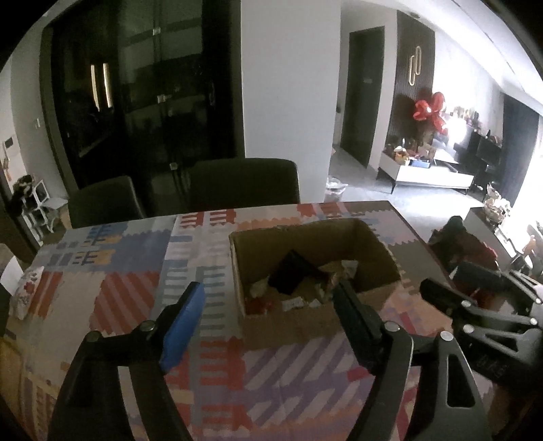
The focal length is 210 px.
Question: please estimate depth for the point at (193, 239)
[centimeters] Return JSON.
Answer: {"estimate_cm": 53.5}

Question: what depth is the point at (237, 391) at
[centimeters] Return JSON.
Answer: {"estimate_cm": 26.5}

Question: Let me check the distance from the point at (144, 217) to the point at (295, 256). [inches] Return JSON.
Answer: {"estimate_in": 24.6}

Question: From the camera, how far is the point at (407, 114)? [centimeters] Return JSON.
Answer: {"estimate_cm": 183.8}

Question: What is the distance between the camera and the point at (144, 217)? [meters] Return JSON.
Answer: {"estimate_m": 0.696}

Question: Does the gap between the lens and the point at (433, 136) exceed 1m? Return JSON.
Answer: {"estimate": true}

